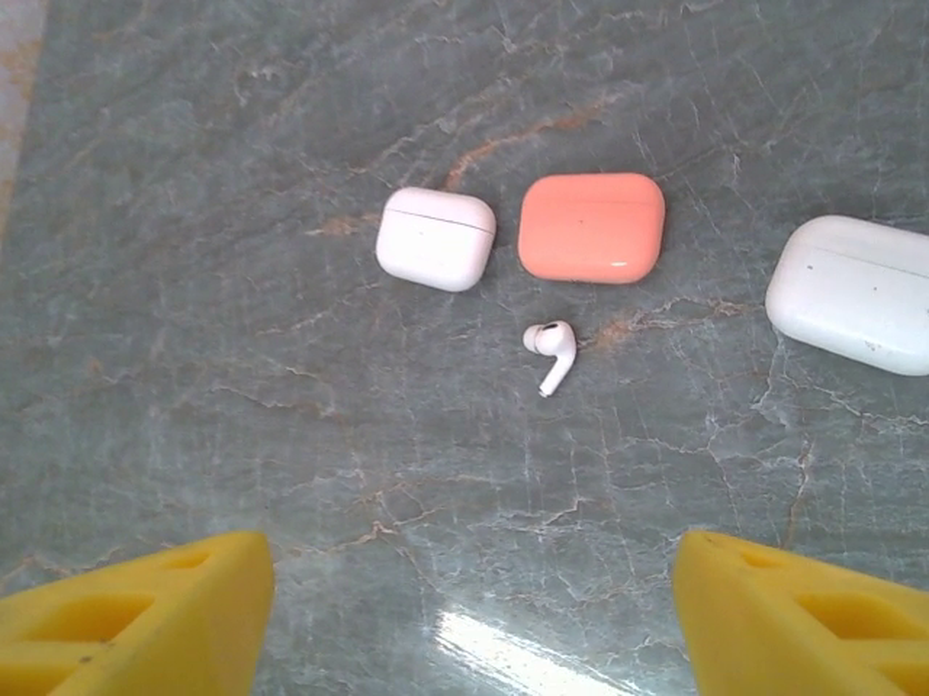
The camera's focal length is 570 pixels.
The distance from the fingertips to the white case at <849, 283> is 0.164 m.
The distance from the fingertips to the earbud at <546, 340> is 0.155 m.
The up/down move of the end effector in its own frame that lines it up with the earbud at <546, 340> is 0.032 m down.
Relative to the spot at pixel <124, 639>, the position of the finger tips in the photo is higher.
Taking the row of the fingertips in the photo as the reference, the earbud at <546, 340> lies above it.
